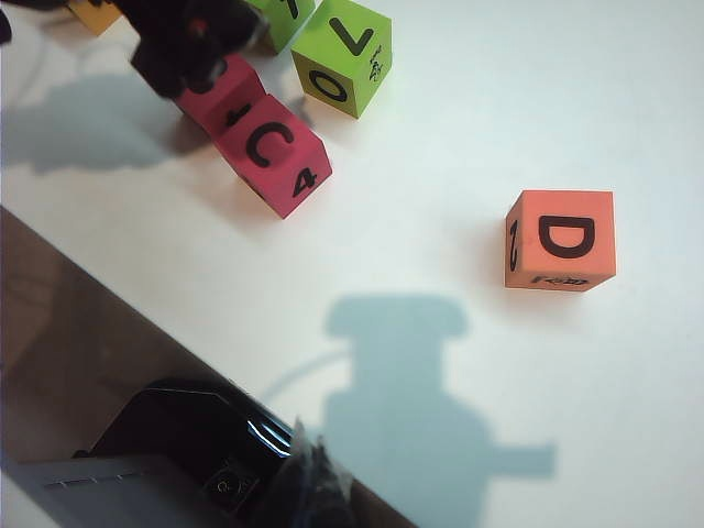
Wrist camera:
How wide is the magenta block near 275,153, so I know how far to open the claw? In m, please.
0.068 metres
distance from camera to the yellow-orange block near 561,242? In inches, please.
11.4 inches
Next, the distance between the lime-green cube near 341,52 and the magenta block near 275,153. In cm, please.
8.1 centimetres
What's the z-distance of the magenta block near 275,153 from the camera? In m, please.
0.318 metres
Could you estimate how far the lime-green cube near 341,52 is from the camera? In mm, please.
330 millimetres
